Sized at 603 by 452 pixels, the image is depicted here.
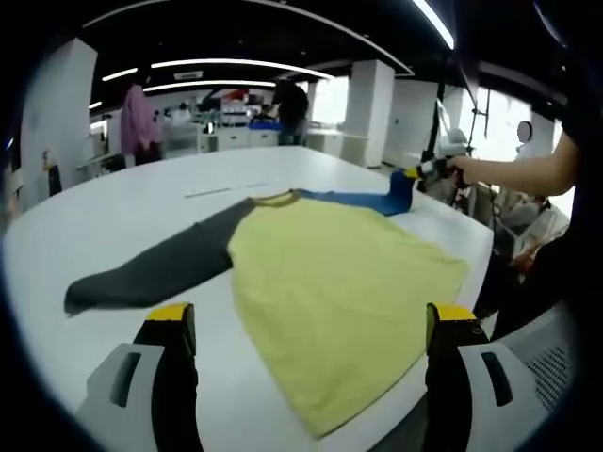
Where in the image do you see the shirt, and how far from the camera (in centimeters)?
[329,282], 25.2 centimeters

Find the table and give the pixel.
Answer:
[132,202]

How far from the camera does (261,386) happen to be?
0.126 metres

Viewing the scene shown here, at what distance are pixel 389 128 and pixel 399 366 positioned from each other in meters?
5.407

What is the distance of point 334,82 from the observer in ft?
14.999

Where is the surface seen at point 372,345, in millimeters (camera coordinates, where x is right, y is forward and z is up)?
(65, 172, -130)

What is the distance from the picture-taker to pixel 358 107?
3.911 metres

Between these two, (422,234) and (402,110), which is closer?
(422,234)

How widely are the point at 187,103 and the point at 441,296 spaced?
21.568 feet

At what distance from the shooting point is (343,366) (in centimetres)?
15.1

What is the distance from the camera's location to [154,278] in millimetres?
205

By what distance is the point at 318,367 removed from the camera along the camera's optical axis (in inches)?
5.85

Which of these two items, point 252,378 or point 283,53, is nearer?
point 252,378

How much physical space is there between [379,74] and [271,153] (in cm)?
406.0

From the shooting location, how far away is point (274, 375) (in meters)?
0.139

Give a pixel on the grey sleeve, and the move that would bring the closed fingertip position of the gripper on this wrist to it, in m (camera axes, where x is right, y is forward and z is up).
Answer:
[151,268], offset (-0.230, 0.093, -0.020)

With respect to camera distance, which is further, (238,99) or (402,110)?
(238,99)

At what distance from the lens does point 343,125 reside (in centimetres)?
440.3

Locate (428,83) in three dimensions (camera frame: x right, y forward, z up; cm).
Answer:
(280.7, 327.0, 327.1)

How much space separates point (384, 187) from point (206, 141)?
2.191 m
